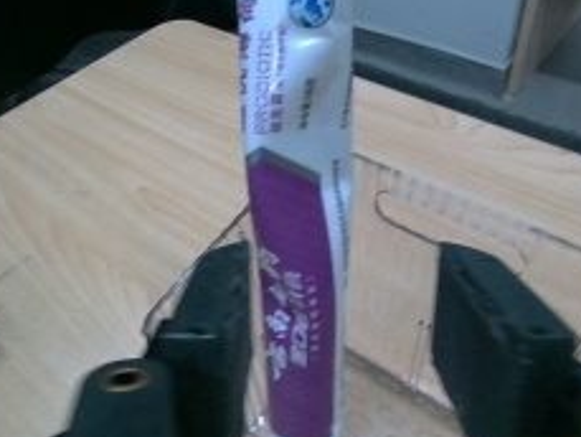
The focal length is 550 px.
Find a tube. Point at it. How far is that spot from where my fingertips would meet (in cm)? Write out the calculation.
Where the fingertips would meet: at (341, 283), depth ≈ 11.2 cm
Tube: at (300, 240), depth ≈ 16.4 cm
Forward = object depth - fingertip depth = 16.4 - 11.2 = 5.2 cm
Right of the fingertips ≈ -0.8 cm
Down from the fingertips ≈ -1.0 cm
Distance = √(forward² + right² + down²) = √(5.2² + (-0.8)² + (-1.0)²) = 5.4 cm
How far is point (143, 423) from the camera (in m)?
0.060
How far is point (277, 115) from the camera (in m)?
0.145
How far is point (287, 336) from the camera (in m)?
0.181
